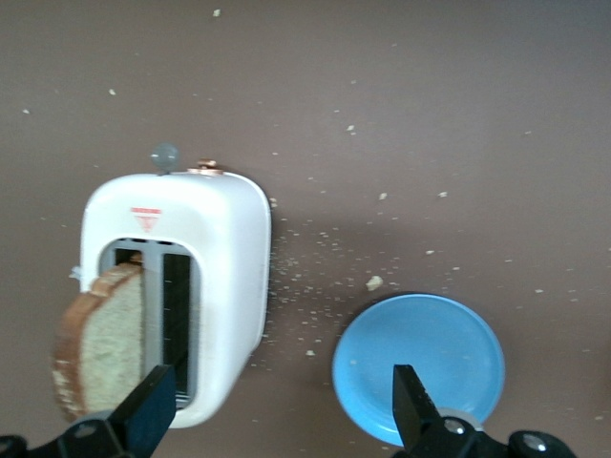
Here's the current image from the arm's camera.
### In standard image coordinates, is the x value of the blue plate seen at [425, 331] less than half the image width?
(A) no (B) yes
A

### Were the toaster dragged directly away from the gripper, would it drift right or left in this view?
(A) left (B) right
A

